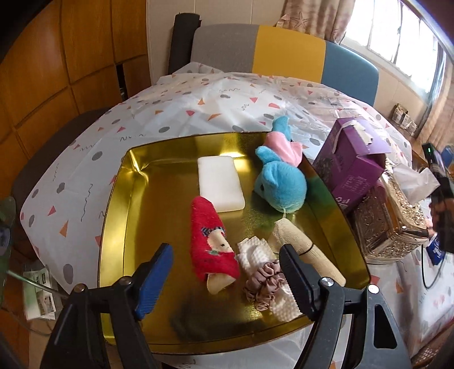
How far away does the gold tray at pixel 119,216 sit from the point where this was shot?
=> 20.2 centimetres
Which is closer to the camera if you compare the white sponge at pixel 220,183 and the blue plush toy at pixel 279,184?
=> The blue plush toy
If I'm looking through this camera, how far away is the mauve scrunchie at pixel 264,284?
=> 14.7 centimetres
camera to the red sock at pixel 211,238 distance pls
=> 17.6 centimetres
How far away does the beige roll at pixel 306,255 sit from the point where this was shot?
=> 16.2 centimetres
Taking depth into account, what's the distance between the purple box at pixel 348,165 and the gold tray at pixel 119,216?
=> 30.5 centimetres
